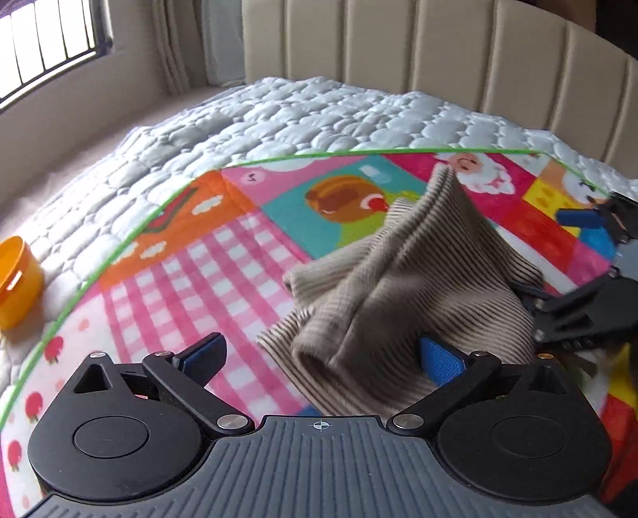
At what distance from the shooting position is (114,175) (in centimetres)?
40.1

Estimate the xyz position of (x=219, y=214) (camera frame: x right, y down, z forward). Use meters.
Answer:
(-0.108, -0.053, 0.305)

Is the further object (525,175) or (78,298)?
(525,175)

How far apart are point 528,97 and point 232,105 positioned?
2.228 ft

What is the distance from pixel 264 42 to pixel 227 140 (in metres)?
0.51

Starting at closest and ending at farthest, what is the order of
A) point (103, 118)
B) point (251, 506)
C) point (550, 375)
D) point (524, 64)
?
point (251, 506) → point (550, 375) → point (524, 64) → point (103, 118)

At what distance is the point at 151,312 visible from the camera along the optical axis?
0.22m

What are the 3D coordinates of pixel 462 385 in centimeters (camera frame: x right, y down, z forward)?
(4.1, 3.5, 7.4)

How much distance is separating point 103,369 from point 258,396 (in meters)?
0.12

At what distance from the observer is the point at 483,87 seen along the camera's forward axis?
0.53 metres

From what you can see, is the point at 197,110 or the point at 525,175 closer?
the point at 525,175

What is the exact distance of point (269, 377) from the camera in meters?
0.19

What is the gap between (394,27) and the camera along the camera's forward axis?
0.54m

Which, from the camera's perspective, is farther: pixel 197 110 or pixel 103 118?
pixel 103 118

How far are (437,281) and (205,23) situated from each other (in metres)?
1.67

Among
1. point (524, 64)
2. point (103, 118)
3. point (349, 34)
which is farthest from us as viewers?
point (103, 118)

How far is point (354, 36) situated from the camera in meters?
0.59

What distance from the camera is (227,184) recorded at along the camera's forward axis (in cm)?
34.0

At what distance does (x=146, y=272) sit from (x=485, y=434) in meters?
0.29

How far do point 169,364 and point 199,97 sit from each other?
4.684 feet

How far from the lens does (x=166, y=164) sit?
0.42 meters

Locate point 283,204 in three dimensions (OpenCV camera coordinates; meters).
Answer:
(-0.039, -0.063, 0.313)

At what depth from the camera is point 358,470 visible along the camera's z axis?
0.05 meters
